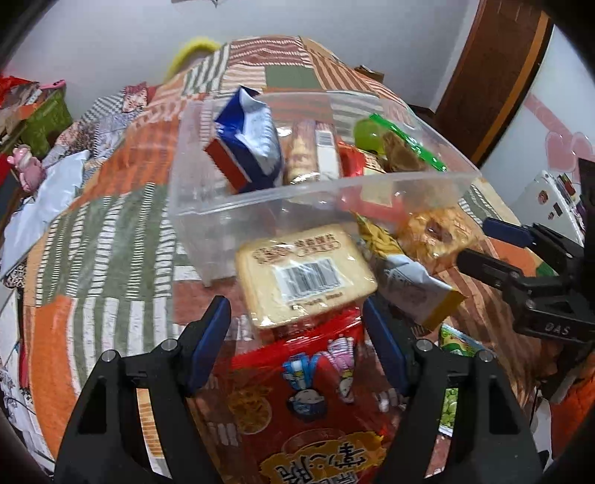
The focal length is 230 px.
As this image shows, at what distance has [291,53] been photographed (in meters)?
0.42

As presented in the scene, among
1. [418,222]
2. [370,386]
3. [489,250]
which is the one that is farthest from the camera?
[489,250]

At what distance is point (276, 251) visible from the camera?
0.13 meters

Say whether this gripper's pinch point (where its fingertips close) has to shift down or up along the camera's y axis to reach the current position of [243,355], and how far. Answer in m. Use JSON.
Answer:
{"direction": "down", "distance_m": 0.026}

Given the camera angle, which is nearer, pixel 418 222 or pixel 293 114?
pixel 418 222

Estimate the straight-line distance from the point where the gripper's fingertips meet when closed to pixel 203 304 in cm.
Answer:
6.7

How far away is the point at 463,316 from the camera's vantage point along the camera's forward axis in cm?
14.4

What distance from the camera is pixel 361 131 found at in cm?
23.9

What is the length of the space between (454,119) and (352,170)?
2.24m

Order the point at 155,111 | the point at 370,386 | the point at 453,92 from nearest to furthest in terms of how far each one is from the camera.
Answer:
the point at 370,386 → the point at 155,111 → the point at 453,92

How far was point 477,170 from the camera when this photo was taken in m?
0.17

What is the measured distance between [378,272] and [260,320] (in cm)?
7.0

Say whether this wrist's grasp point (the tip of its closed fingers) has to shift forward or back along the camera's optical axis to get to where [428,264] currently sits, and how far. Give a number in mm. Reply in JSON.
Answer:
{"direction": "forward", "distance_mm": 25}

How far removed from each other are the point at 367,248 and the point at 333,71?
0.49 meters

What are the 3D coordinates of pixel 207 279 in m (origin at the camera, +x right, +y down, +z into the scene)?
(-0.063, 0.027, 0.148)

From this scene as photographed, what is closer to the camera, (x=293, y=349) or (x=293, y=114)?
(x=293, y=349)

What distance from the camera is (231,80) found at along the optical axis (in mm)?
347

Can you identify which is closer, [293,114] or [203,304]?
[203,304]

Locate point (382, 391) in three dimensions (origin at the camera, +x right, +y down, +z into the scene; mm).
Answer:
(52, 94, 113)

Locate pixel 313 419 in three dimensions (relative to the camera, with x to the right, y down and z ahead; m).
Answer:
(0.007, 0.086, 0.086)

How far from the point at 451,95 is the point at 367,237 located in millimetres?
2371

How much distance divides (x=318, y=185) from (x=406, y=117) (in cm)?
20.9

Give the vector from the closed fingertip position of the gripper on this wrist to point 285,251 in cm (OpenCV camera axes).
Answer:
(-0.7, -2.8, 0.0)

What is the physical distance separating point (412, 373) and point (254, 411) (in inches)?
3.04

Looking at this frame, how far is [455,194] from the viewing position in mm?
172

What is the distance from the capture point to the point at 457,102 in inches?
56.73

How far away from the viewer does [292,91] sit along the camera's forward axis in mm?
349
